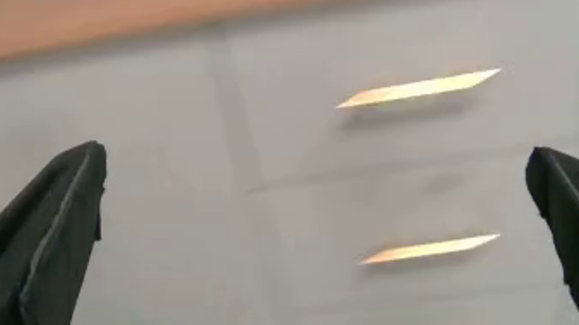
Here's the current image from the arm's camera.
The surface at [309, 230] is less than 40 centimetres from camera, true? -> No.
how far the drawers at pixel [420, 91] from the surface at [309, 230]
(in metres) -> 0.239 metres.
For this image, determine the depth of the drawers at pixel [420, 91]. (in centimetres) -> 64.4 centimetres.
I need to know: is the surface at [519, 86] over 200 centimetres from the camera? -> No.
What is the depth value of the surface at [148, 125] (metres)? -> 0.663 metres.
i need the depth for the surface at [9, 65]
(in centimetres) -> 62.1 centimetres.
